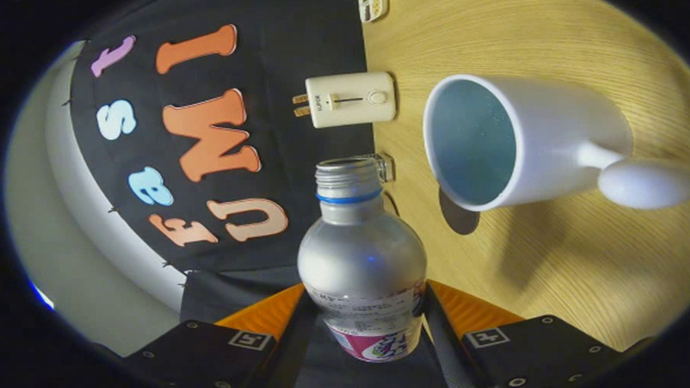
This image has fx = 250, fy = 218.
**Which is further into the scene, pixel 410,291 or pixel 470,332?**
Probably pixel 410,291.

**Estimate how far from the lens pixel 442,132 is. Measure in m.**
0.137 metres from the camera.

**Depth of pixel 460,155 from the viewer? Measure in m.**
I'd estimate 0.140 metres.

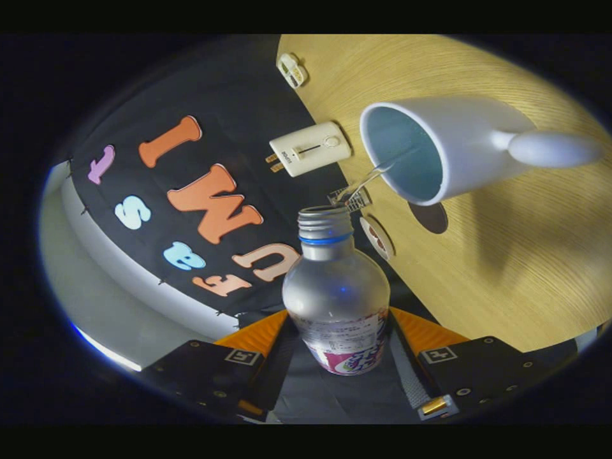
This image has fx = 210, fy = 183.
**Which is further into the scene, pixel 197,368 or the slider near 309,148?**
Probably the slider near 309,148.

**Estimate how far from the lens pixel 336,345 is. Measure in m.**
0.101 metres from the camera.

**Depth of pixel 380,310 from the viewer? Measure in m.**
I'd estimate 0.101 metres.

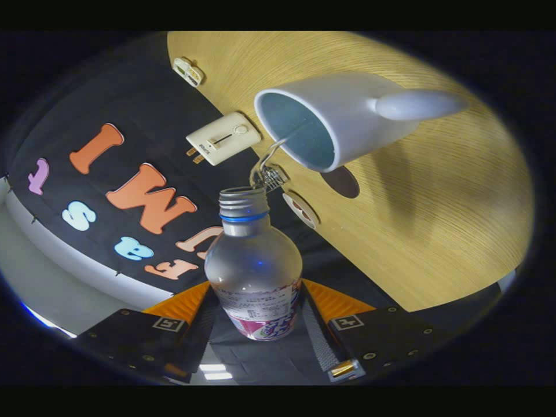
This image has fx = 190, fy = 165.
**Which is further into the scene, pixel 318,288 or the cup near 335,119?**
Probably pixel 318,288.

**Estimate how far from the lens pixel 255,281 is. Measure in m.**
0.094 metres from the camera.

**Depth of the bottle near 254,272 from the viewer? Measure in m.**
I'd estimate 0.095 metres.

